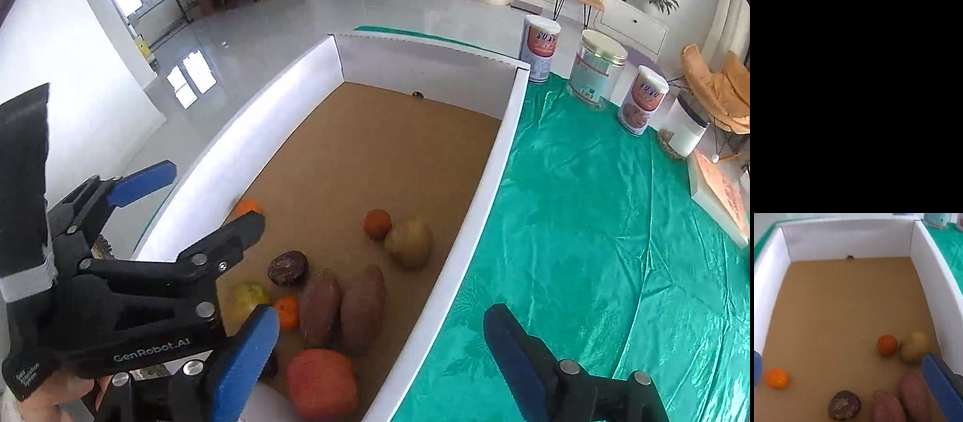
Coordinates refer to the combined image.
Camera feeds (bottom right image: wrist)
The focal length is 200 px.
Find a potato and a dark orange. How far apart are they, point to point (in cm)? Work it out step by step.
Potato: pixel (913, 346), depth: about 25.9 cm
Dark orange: pixel (888, 346), depth: about 27.8 cm
Gap across the image: about 3.3 cm
Depth gap = 27.8 - 25.9 = 1.9 cm
Distance = sqrt(gap across the image^2 + depth gap^2) = sqrt(3.3^2 + 1.9^2) = 3.8 cm
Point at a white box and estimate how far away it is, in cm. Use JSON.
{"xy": [950, 282], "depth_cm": 25.2}
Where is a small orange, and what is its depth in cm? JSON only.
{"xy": [777, 378], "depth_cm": 25.8}
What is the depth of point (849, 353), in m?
0.30
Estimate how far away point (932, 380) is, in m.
0.09
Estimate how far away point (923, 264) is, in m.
0.35
